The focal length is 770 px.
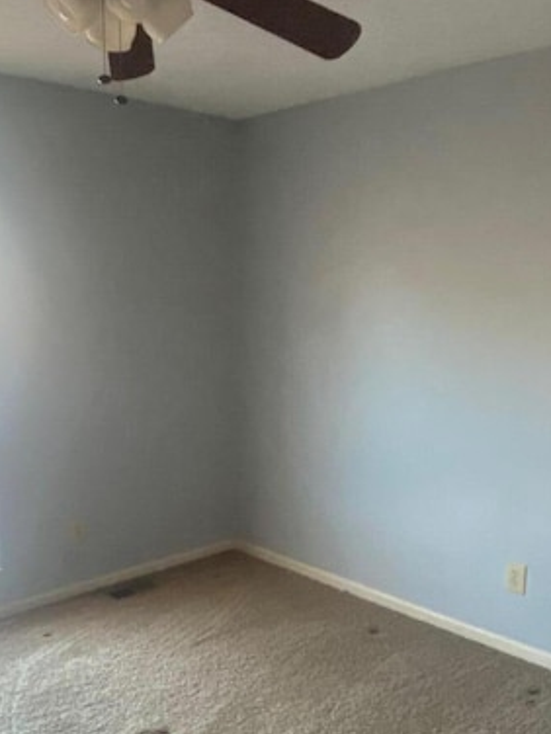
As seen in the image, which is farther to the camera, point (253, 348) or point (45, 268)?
point (253, 348)

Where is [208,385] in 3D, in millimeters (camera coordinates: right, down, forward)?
(-382, 115, 4218)

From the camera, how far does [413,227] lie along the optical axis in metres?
3.49

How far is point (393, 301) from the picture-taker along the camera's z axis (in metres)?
3.58

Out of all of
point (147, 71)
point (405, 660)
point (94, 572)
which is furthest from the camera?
point (94, 572)

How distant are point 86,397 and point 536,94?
2285 millimetres

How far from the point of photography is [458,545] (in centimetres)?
341

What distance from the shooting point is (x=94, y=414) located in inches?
146

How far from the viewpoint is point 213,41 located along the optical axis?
2805 mm

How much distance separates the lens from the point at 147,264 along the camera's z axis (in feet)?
12.7

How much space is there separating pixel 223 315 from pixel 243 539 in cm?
130

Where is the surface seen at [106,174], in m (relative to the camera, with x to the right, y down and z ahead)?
(-0.81, -0.90, 3.68)

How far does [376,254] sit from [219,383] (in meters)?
1.17

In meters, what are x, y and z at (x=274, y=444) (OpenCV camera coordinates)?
(-0.02, 0.43, 4.20)

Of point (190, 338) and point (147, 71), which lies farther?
point (190, 338)

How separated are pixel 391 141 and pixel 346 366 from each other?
1032 millimetres

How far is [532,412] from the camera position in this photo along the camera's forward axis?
10.3ft

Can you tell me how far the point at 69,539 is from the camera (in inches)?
143

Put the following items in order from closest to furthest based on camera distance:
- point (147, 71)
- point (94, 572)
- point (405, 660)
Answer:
point (147, 71)
point (405, 660)
point (94, 572)

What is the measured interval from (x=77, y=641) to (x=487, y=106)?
2758mm

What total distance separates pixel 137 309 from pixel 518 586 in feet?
7.10

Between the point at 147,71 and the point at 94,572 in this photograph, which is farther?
the point at 94,572

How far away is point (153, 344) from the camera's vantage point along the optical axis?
393 centimetres
